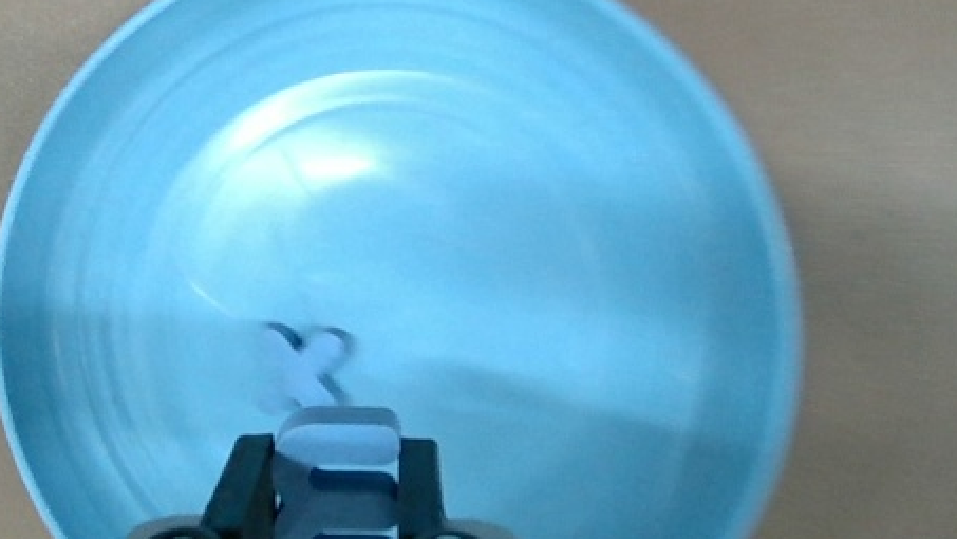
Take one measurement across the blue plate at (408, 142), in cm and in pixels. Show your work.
Real size ≈ 19.5 cm
Edges: (1, 238), (792, 274)
Size in the image = √((792 − 1)² + (274 − 238)²) = 792 px
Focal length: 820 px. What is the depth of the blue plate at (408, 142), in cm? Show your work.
Depth = focal length × real size / size in the image = 820 × 19.5 / 792 = 20.2 cm
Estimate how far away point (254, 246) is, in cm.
22.1
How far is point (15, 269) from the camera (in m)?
0.212
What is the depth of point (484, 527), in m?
0.132
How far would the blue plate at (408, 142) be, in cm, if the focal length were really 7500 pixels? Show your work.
Depth = focal length × real size / size in the image = 7500 × 19.5 / 792 = 184.7 cm
